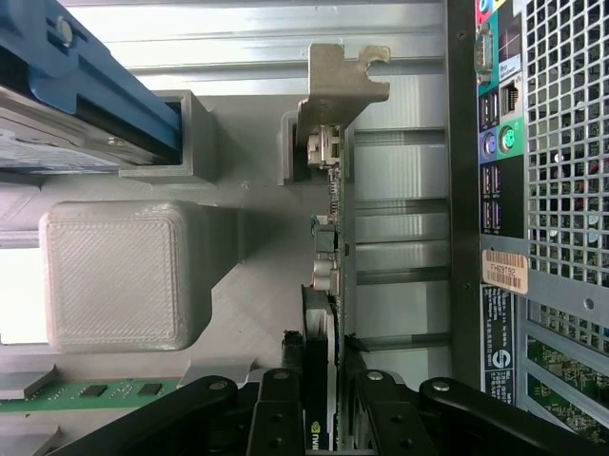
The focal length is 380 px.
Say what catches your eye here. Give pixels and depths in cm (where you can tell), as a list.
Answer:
- small green logo (316, 427)
- gpu (334, 237): 14.3 cm
- computer case (467, 189): 19.9 cm
- graphics card (323, 380): 13.0 cm
- tan sticker (505, 272): 17.8 cm

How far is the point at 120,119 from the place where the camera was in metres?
0.115

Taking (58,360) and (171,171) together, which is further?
(58,360)

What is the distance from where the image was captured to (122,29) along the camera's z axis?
0.678ft

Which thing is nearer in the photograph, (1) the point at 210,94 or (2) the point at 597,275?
(2) the point at 597,275

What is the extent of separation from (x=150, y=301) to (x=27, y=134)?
3.00 inches

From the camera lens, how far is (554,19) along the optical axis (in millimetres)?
141

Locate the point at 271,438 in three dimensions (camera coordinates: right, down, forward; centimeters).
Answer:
(-0.6, 4.1, 7.4)

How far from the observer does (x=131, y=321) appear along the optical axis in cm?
6.8

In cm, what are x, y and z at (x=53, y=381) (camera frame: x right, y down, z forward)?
(-13.9, 8.3, 20.6)

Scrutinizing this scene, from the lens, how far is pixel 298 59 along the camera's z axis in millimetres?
210

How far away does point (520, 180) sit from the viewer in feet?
0.540

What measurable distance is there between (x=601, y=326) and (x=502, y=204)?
0.066 metres

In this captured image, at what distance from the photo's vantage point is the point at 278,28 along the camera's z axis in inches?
8.22

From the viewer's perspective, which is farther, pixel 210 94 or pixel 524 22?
pixel 210 94

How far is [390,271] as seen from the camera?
21.9 centimetres

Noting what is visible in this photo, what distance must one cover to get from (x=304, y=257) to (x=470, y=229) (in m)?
0.091

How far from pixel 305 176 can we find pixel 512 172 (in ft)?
0.325
